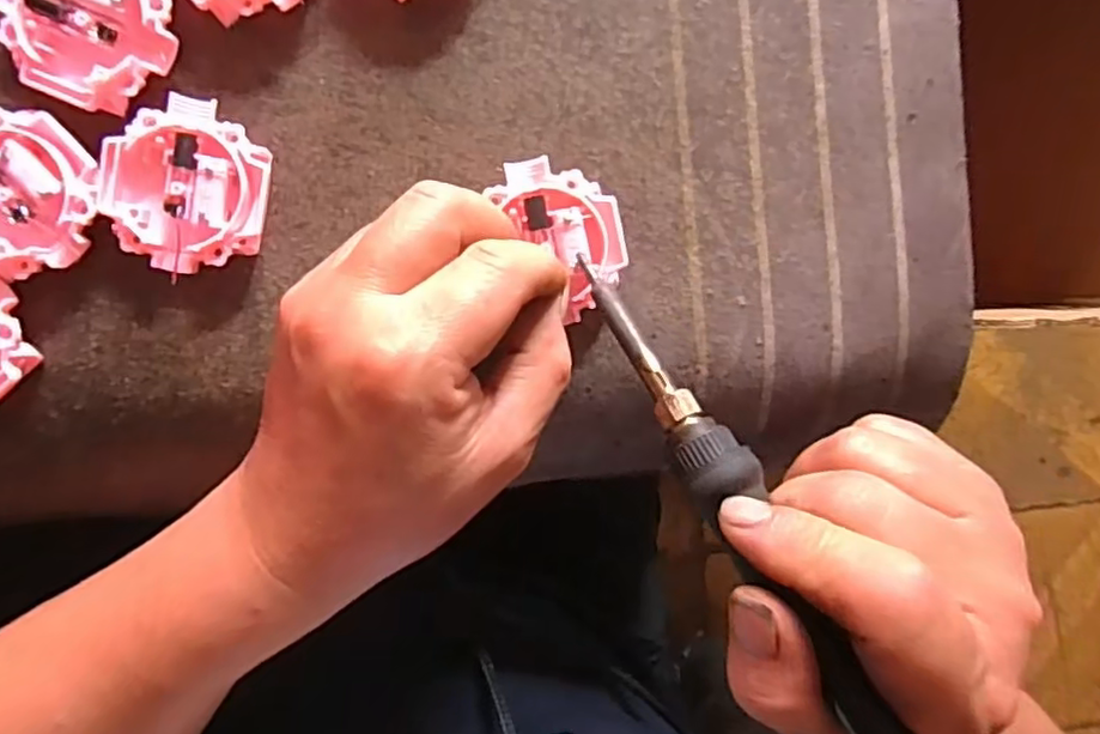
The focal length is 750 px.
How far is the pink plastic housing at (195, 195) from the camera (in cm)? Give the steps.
Endpoints: (177, 92), (177, 276)
Actual span ≈ 6.1 cm
Apparent span = 276 − 92 = 184 px
Distance from the camera = focal length × actual span / apparent span = 750 × 6.1 / 184 = 24.9 cm
